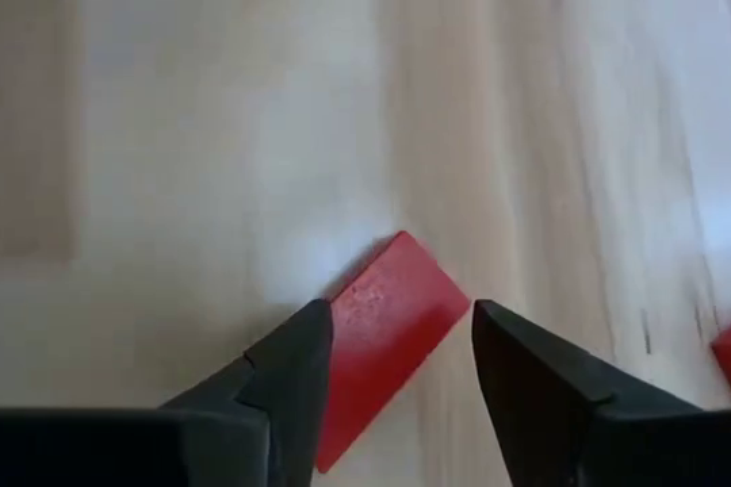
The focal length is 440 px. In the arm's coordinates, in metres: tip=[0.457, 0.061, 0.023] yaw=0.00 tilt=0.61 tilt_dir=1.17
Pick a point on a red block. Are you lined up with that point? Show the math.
Red block: pixel (385, 332)
Going straight down, the gripper lands at: (384, 322)
Offset right in the picture ≈ 0.000 m
Offset up in the picture ≈ -0.002 m
Picture right, in the arm's axes = (cos(yaw), sin(yaw)) = (cos(0.00), sin(0.00)) = (1.000, 0.000)
Picture up, in the arm's axes = (-sin(yaw), cos(yaw)) = (0.000, 1.000)
Move = offset right * picture right + offset up * picture up = 0.000 * (1.000, 0.000) + (-0.002) * (0.000, 1.000) = (0.000, -0.002) m
Target = tip + move = (0.457, 0.061) + (0.000, -0.002) = (0.457, 0.059) m
Distance to move = sqrt(0.000^2 + (-0.002)^2) = 0.002 m
Lined up (within 0.02 m)? 0.002 < 0.02, so yes
